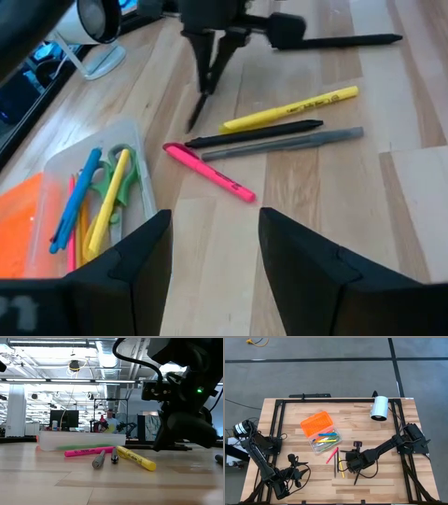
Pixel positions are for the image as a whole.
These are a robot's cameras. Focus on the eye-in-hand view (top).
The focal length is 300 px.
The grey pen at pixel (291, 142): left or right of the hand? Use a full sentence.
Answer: The lateral correction needed for the grey pen at pixel (291, 142) is to the right.
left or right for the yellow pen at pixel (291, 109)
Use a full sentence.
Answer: Measured against the claw, the yellow pen at pixel (291, 109) lies right.
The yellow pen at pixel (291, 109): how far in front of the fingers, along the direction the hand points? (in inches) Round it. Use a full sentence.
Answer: Ignoring sideways offset, the yellow pen at pixel (291, 109) is ahead of the fingertips along the gripper's axis by 8 in.
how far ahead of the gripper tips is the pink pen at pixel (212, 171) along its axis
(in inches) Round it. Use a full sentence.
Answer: Moving straight along its axis, the tool tip reaches the level of the pink pen at pixel (212, 171) after 7 in.
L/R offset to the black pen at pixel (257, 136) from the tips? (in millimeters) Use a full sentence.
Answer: The side-to-side move that centers the gripper on the black pen at pixel (257, 136) is 57 mm to the right.
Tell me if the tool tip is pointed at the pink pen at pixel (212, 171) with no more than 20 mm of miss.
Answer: No
